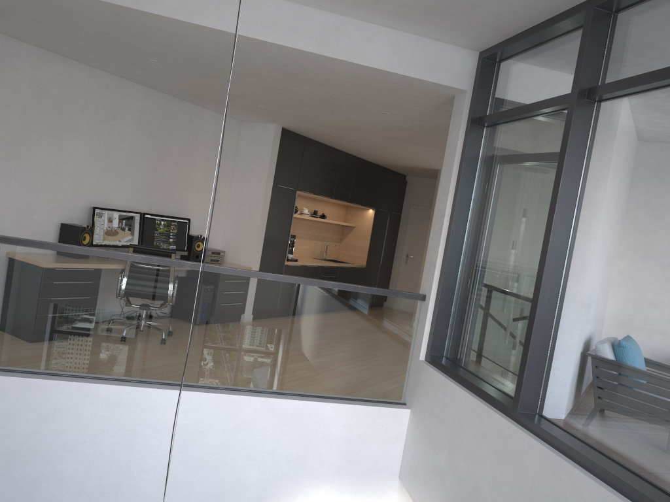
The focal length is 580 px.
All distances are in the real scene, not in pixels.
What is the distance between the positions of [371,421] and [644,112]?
2.85m

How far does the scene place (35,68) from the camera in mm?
5454

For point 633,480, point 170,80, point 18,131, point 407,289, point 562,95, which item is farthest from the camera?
point 407,289

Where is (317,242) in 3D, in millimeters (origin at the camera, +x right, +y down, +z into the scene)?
(-307, -157, 10283)

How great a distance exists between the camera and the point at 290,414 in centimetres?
429

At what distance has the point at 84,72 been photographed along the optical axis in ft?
19.3

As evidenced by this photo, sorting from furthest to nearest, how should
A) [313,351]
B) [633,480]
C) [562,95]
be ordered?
[313,351] → [562,95] → [633,480]

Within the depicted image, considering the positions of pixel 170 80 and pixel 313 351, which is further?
pixel 170 80

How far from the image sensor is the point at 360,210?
10.8 m

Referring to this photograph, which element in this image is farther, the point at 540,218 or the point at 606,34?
the point at 540,218

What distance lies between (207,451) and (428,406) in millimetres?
1630

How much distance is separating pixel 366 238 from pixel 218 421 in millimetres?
6883

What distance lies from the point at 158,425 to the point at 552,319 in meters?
2.72

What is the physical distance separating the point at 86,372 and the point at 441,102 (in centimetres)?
348

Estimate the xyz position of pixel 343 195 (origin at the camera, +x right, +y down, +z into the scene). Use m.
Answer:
(0.14, -0.92, 9.58)

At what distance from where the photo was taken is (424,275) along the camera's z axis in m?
4.66

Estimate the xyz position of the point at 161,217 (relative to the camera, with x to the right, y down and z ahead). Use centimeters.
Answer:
(-207, -39, 693)

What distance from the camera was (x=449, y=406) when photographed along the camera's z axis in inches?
156

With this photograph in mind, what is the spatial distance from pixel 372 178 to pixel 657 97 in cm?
766

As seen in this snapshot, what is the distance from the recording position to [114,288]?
13.1 feet

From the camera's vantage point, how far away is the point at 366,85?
188 inches

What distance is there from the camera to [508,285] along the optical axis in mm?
3792

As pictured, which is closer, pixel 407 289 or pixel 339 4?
pixel 339 4
